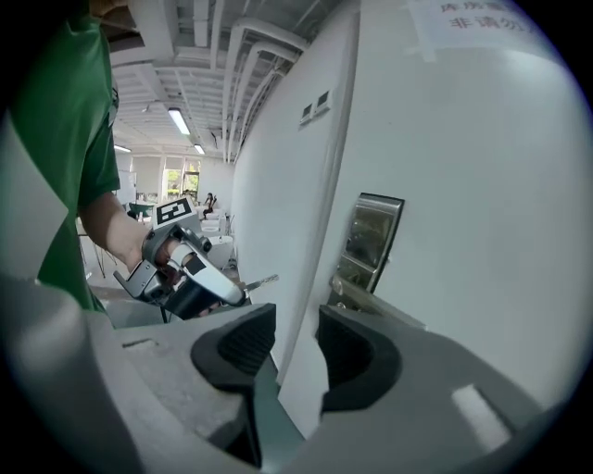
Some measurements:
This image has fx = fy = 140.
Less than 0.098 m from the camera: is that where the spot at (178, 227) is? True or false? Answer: False.
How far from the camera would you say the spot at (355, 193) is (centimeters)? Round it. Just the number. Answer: 21
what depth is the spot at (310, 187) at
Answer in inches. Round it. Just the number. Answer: 17
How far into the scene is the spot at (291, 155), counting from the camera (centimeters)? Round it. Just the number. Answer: 58
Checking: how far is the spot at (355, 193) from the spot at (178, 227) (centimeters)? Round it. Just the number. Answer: 27
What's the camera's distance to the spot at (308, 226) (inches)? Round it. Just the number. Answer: 18
